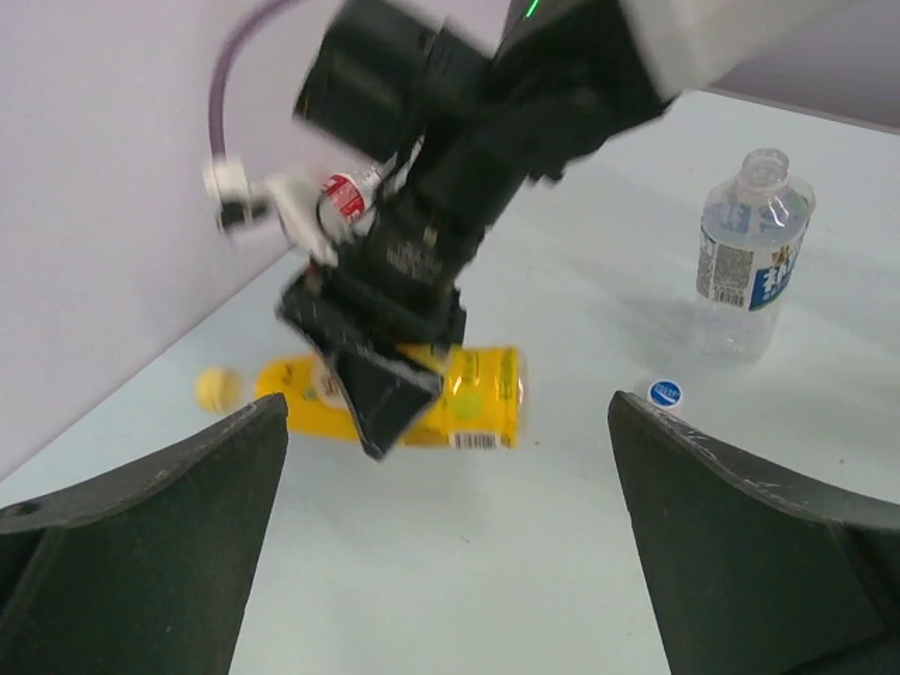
Someone facing the camera is told to glance toward the blue cap at 665,393. With 12 o'clock straight ahead, should they glance nearer 9 o'clock or 3 o'clock?
1: 3 o'clock
2: 9 o'clock
Answer:
2: 9 o'clock
With the camera looking straight north, which compass direction, west or east, leads from the bottle at 478,401 toward the blue cap at 665,393?
1: west
2: east
Answer:
2: east
